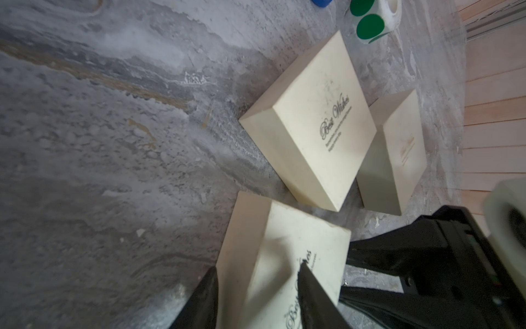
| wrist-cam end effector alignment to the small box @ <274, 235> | 0.8 cm right, 2.1 cm up |
